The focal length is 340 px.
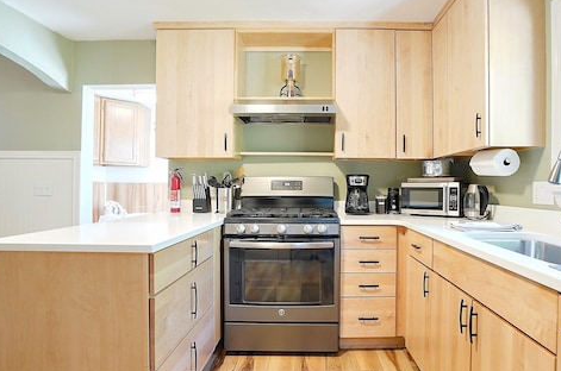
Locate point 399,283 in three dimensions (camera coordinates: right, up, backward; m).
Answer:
(0.80, -0.65, -2.18)

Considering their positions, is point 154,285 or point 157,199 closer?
point 154,285

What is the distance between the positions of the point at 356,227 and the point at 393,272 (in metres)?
0.39

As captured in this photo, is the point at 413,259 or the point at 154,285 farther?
the point at 413,259

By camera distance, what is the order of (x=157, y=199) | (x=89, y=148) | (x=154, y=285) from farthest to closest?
(x=157, y=199)
(x=89, y=148)
(x=154, y=285)

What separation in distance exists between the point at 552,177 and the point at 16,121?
3.87 metres

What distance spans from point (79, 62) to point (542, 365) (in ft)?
11.9

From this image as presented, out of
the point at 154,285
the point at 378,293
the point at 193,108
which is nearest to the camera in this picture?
the point at 154,285

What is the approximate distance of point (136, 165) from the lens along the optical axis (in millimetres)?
4461

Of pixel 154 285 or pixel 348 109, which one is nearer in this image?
pixel 154 285

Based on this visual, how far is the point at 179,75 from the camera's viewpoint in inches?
104

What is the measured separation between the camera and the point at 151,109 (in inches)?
183

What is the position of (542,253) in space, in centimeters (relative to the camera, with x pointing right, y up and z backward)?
(119, -31, -143)

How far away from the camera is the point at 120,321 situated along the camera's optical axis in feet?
4.16

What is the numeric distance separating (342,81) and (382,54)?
37 cm

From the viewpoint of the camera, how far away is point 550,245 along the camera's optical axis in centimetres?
138

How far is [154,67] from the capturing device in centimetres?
302

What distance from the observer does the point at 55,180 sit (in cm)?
312

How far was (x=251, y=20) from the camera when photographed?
258 cm

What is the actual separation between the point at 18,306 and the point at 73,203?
2.00 meters

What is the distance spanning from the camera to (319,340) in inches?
86.0

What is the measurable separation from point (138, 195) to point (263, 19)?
296 centimetres

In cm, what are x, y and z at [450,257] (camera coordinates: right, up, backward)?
(77, -32, -145)
